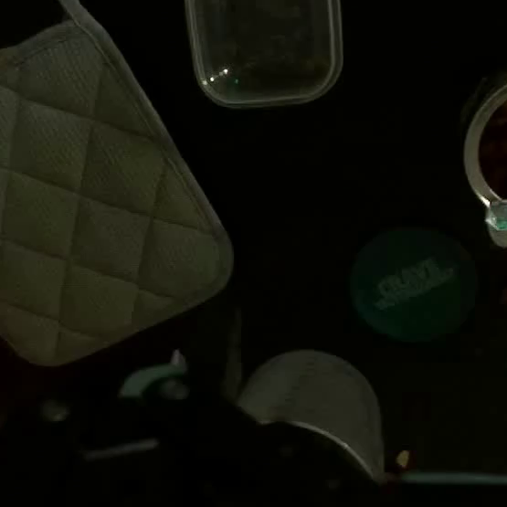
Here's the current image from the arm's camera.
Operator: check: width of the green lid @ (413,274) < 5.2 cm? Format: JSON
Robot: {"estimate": false}
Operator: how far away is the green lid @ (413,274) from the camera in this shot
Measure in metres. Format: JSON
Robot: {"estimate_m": 0.461}
